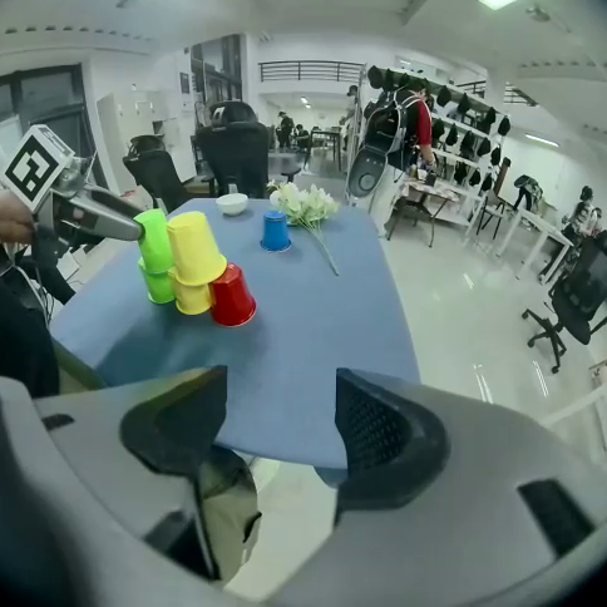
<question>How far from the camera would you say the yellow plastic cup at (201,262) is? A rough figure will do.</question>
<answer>23 centimeters</answer>
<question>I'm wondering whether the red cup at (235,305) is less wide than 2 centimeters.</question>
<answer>No</answer>
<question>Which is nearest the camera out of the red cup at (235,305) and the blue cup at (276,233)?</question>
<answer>The red cup</answer>
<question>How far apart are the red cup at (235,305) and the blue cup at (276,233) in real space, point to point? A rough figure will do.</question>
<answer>21 centimeters</answer>
